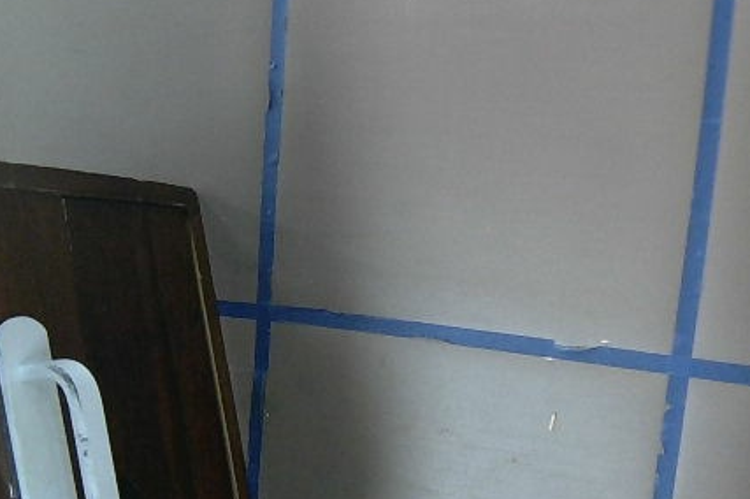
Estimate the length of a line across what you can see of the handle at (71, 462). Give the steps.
Physical span ≈ 3.8 cm
Endpoints: (17, 472), (110, 455)
Span in pixels = √((110 - 17)² + (472 - 455)²) = 95 px
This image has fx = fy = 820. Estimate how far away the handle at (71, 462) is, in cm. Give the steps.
Distance from the camera = focal length · physical span / span in pixels = 820 · 3.8 / 95 = 32.8 cm
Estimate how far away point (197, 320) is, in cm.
47.3
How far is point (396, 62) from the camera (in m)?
0.439
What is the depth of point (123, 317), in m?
0.417
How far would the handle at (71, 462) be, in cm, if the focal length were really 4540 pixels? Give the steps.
Distance from the camera = focal length · physical span / span in pixels = 4540 · 3.8 / 95 = 181.6 cm
